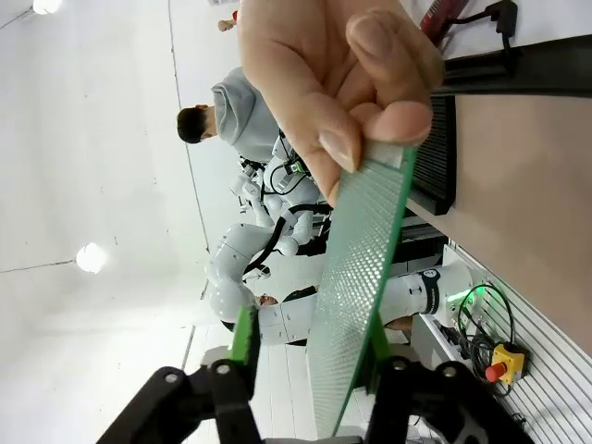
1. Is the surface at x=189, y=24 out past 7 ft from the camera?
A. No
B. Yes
B
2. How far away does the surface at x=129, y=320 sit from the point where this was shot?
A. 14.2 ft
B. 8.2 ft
A
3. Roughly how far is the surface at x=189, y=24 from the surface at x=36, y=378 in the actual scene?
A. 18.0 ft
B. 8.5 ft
A
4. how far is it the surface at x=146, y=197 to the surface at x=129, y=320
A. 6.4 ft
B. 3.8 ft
A
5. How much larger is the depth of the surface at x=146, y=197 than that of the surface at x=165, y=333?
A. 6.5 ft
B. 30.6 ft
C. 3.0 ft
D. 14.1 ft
C
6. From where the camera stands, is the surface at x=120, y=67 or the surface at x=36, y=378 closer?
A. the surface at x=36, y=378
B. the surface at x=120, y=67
A
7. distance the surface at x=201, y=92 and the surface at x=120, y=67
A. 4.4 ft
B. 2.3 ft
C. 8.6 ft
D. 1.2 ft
A
